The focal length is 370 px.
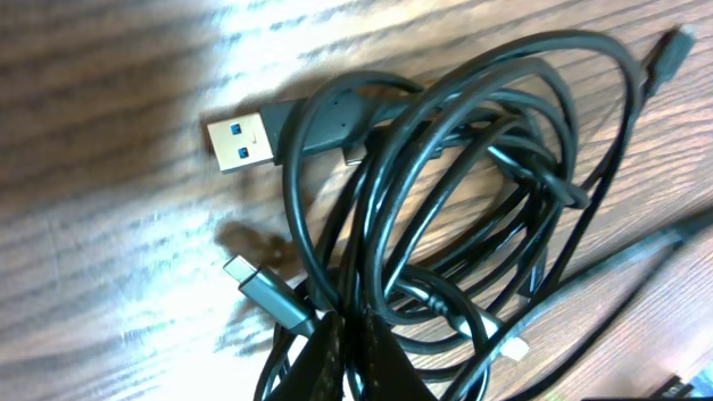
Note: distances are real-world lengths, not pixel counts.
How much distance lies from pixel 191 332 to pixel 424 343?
9.5 cm

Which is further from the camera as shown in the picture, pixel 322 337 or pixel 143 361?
pixel 143 361

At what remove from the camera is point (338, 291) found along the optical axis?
0.11 m

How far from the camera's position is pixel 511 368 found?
23.2cm

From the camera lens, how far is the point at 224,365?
12.8cm

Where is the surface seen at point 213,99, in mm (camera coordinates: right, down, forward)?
(-37, -26, 96)

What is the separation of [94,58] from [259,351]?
10.3 centimetres

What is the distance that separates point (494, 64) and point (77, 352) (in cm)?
14.7

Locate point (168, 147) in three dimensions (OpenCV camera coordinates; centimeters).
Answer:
(-4.8, -1.4, 9.5)

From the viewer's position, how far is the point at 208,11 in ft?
0.29

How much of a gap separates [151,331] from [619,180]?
239mm

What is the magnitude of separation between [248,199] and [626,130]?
18.8cm

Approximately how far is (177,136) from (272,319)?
0.07 meters

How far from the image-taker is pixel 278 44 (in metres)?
0.10

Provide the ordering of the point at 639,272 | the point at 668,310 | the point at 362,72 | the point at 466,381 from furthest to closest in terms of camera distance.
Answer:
the point at 668,310 > the point at 639,272 > the point at 466,381 > the point at 362,72

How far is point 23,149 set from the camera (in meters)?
0.08

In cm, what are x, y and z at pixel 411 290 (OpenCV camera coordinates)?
(1.9, 3.2, 13.1)

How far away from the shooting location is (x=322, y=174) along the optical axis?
0.12m

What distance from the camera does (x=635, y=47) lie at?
170 millimetres

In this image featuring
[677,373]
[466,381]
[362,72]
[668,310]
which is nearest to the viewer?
[362,72]

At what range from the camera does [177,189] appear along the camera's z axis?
0.10 metres

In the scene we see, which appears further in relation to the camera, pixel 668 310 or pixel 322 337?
pixel 668 310

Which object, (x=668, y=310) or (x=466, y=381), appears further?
(x=668, y=310)
